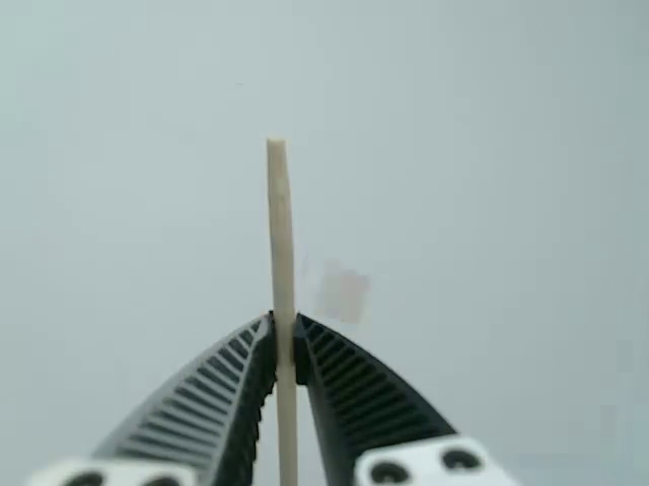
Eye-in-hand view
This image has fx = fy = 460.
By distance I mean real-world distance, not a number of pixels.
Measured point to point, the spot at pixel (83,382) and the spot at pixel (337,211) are 288 millimetres apart.
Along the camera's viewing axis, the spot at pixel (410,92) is 454 millimetres out.
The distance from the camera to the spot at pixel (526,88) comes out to 472 millimetres.
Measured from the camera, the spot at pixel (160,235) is 431 millimetres away.
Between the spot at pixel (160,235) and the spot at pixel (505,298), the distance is 359 millimetres.
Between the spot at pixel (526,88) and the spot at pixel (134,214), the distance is 406 millimetres.
